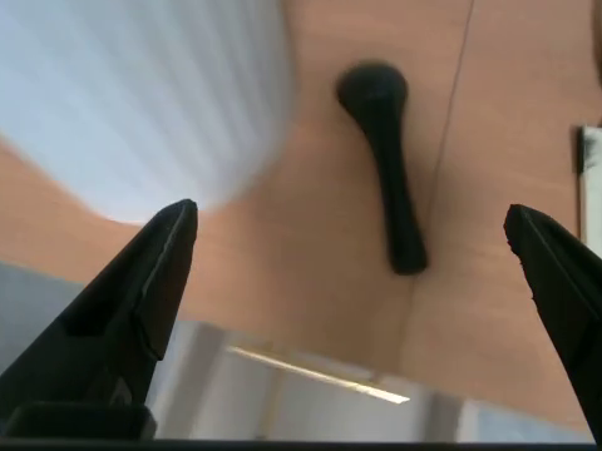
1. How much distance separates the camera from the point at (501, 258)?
I'd say 0.212 m.
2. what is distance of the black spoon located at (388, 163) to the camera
0.236 m from the camera.
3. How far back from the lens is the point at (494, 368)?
The point at (494, 368) sits about 0.192 m away.
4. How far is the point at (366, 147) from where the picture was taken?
I'd say 0.247 m.
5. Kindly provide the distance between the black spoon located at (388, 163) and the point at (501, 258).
That's roughly 0.081 m.
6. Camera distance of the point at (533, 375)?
It's 0.189 m away.
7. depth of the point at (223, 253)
The point at (223, 253) sits about 0.228 m away.
